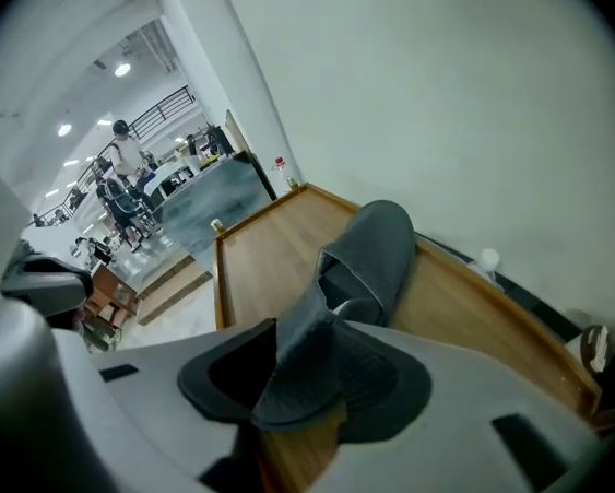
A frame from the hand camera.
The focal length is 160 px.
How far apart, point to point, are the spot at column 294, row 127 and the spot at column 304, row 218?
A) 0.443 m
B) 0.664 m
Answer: A
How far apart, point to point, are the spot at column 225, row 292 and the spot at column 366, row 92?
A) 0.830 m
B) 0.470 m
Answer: B
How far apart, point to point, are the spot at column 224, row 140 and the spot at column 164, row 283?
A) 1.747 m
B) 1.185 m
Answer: A
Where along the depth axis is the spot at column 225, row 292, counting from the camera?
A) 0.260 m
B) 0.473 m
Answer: A
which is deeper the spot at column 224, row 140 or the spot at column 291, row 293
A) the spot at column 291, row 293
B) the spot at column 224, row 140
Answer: B
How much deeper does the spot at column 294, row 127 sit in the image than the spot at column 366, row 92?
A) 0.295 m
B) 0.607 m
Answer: A
